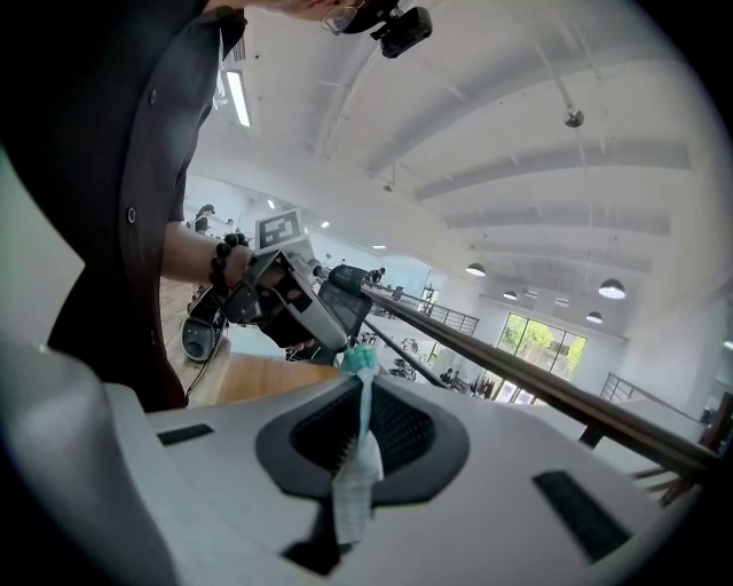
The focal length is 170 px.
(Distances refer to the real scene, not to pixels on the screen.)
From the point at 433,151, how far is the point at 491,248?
3.830 metres

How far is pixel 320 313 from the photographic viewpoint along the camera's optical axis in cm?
17.3

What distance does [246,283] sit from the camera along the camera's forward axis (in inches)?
6.80

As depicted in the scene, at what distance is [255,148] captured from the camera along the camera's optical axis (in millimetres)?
2848

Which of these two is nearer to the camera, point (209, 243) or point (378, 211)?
point (209, 243)

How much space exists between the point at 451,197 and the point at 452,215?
885 millimetres

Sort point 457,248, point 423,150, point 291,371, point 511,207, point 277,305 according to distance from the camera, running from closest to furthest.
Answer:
point 277,305 < point 291,371 < point 423,150 < point 511,207 < point 457,248

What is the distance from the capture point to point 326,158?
3.282 metres

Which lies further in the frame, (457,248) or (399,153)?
(457,248)

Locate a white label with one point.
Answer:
[353, 486]

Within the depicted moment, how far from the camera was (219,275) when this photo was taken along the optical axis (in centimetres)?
19.2

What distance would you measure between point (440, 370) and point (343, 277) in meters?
7.606

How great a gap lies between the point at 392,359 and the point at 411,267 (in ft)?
10.880

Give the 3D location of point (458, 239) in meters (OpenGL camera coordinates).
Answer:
(3.086, 1.595, -5.231)

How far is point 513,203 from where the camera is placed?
284.8 centimetres

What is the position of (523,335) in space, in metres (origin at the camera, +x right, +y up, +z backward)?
(5.853, -1.799, -4.935)

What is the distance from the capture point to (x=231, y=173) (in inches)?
115.74

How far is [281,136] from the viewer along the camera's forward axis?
2.787 meters
